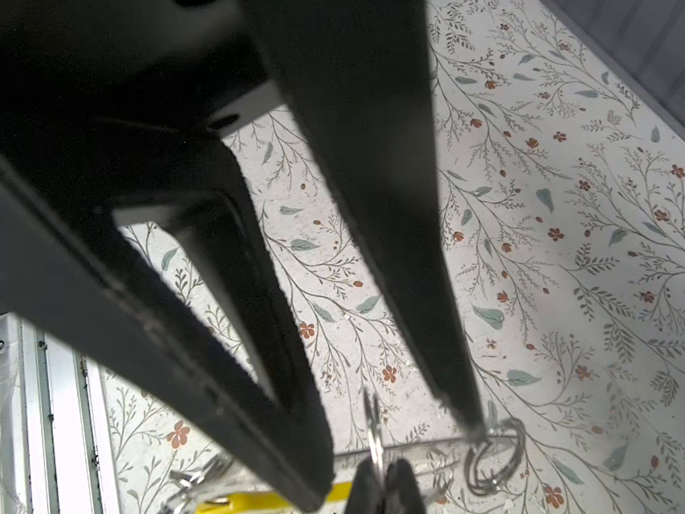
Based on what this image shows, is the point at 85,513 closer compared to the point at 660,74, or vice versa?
the point at 85,513

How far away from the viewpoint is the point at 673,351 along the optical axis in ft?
1.267

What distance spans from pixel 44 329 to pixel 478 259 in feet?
1.385

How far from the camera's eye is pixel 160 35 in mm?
60

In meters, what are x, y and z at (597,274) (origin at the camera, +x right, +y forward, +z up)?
(0.272, 0.426, -0.017)

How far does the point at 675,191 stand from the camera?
0.468 metres

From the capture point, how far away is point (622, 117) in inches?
20.70

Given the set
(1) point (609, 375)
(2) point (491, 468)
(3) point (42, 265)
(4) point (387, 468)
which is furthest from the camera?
(1) point (609, 375)

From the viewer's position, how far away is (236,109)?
0.097 metres

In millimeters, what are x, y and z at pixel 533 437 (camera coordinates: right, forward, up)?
(168, 361, -148)

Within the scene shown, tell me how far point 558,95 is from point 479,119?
4.97 inches

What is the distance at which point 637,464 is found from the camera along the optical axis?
13.61 inches

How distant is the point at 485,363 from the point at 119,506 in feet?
1.054

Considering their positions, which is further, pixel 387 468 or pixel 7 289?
pixel 387 468

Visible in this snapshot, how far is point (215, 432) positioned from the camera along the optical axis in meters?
0.071

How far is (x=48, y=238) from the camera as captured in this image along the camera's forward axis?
5.6cm

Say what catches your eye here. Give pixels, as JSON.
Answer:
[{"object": "thin wire keyring", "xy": [373, 430]}]

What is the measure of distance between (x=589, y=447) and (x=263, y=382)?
1.225ft
